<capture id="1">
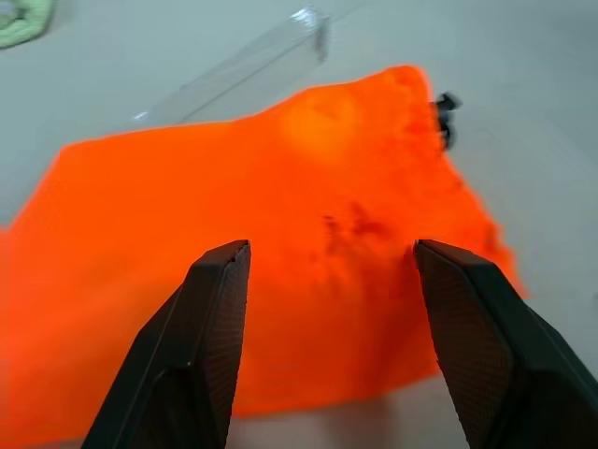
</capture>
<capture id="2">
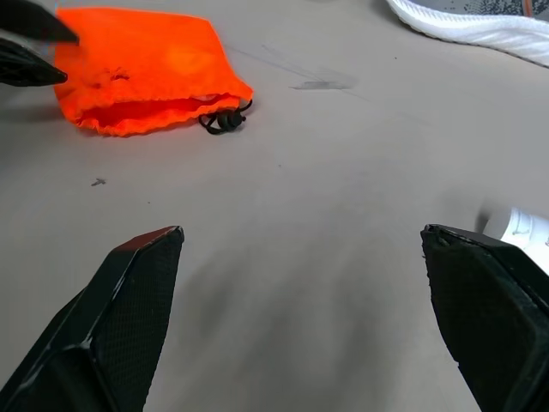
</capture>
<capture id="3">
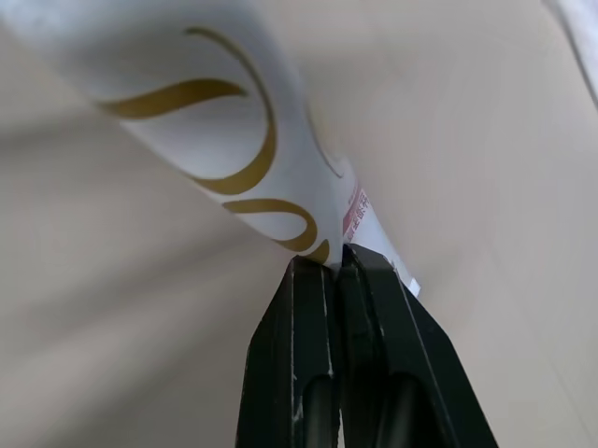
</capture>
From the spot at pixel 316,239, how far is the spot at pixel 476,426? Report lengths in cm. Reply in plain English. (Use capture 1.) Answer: It comes to 5.9 cm.
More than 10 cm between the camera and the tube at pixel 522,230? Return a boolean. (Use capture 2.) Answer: true
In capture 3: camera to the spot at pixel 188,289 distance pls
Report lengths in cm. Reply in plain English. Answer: Its depth is about 12.1 cm.
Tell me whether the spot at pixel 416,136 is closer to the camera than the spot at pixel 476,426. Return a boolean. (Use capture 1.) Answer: false
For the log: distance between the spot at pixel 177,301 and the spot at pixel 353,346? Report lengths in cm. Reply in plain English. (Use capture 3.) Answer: 7.4 cm
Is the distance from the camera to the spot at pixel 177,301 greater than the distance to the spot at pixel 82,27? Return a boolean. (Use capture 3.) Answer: true
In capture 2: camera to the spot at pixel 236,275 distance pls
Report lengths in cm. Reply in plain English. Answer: Somewhere near 17.9 cm.
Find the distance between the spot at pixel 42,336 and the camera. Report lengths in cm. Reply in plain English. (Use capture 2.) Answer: 5.8 cm or so.
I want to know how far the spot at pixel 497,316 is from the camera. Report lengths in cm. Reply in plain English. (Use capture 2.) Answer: Close to 6.5 cm.
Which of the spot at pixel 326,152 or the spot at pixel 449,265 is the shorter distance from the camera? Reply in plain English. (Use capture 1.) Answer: I'd say the spot at pixel 449,265.
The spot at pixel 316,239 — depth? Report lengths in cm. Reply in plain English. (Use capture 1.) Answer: 10.7 cm.
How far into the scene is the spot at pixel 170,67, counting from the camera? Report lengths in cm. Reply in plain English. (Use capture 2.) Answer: Roughly 25.9 cm.
